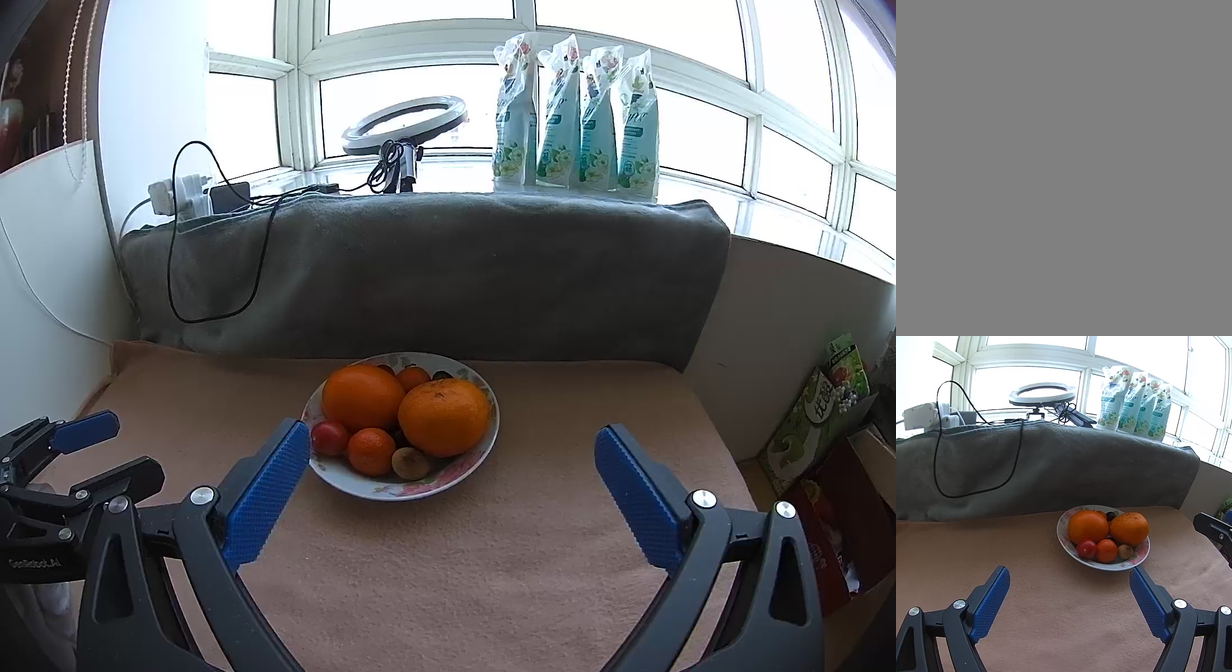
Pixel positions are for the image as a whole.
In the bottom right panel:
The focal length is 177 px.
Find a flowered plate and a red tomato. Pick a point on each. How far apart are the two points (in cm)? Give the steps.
Flowered plate: at (1141, 555), depth ≈ 28.5 cm
Red tomato: at (1086, 549), depth ≈ 26.5 cm
Difference across the image ≈ 10.2 cm
Depth difference = 28.5 − 26.5 = 2.0 cm
Straight-line distance = √(difference across the image² + depth difference²) = √(10.2² + 2.0²) = 10.4 cm
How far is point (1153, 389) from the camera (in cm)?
41.2
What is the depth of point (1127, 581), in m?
0.268
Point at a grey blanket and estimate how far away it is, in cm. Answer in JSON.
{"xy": [1044, 467], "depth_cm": 29.9}
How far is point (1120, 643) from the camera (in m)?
0.182
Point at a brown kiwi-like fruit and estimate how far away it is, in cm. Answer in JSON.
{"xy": [1125, 551], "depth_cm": 28.2}
